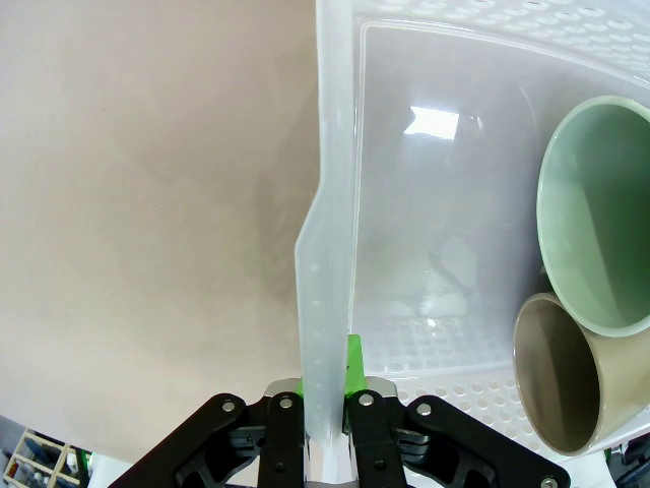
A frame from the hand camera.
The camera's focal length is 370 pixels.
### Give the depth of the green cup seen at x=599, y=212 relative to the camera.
5.9in.

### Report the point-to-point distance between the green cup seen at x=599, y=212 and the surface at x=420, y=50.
4.8in.

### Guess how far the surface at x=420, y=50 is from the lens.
4.9in.

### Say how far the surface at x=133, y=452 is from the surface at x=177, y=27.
14.4in.

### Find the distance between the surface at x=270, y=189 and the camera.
6.1in.

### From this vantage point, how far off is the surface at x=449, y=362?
8.3in.

